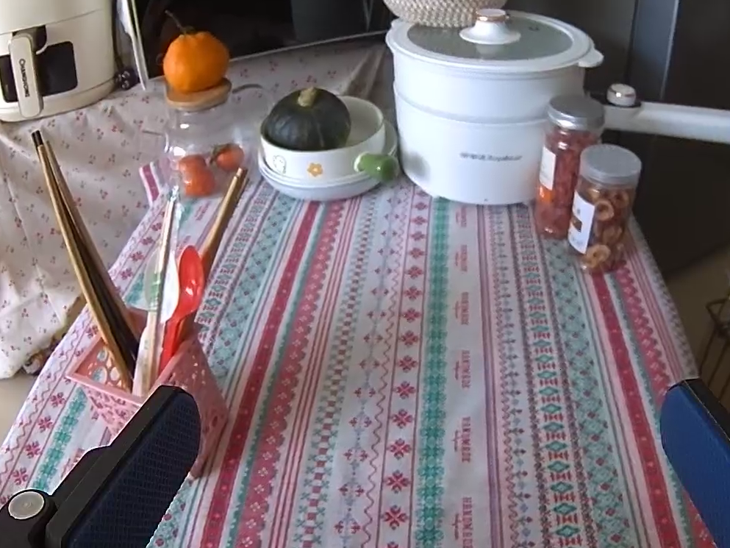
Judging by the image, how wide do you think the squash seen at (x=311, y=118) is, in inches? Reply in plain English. To grasp the squash seen at (x=311, y=118), the gripper must open about 4.0 inches.
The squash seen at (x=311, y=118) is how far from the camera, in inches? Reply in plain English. The camera sees the squash seen at (x=311, y=118) at a depth of 24.0 inches.
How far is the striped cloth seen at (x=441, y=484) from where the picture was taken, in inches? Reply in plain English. The photo places the striped cloth seen at (x=441, y=484) at a depth of 13.9 inches.
